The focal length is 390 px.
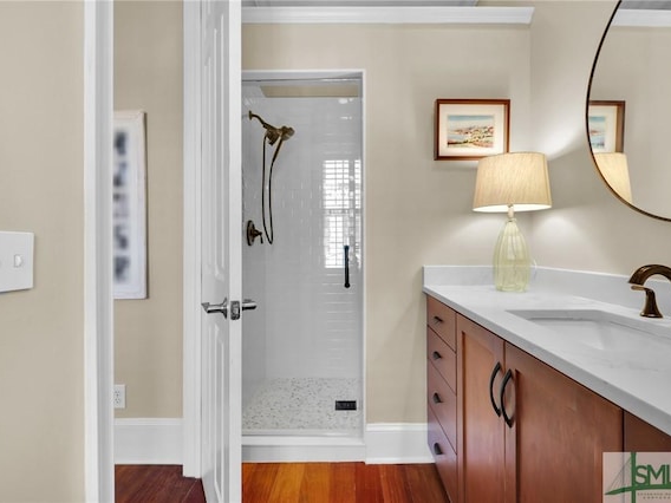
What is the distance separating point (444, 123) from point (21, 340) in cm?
197

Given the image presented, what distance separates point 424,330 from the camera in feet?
6.90

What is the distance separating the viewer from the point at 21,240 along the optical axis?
26.0 inches

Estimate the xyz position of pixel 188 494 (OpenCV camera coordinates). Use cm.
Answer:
(-69, 114, 184)

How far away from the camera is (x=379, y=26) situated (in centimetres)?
209

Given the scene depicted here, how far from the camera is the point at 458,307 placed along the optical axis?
4.62ft

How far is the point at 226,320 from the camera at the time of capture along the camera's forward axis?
4.31 ft

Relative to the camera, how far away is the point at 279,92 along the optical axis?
305cm

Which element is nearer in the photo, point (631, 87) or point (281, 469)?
point (631, 87)

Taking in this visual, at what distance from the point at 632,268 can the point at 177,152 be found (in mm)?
2084

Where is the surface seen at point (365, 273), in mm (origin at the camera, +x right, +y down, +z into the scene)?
(166, 119, 2115)

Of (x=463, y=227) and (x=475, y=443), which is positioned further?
(x=463, y=227)

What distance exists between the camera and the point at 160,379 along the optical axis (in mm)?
2040

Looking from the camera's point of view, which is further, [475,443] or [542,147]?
[542,147]

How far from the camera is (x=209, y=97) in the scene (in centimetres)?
163

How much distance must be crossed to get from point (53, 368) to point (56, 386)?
0.11 feet

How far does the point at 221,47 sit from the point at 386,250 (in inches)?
48.5

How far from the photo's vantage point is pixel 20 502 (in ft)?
2.19

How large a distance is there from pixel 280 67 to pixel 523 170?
1.37m

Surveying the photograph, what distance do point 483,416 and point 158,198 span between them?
179 centimetres

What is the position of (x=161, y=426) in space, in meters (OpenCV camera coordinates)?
(-0.90, 0.91, 2.04)
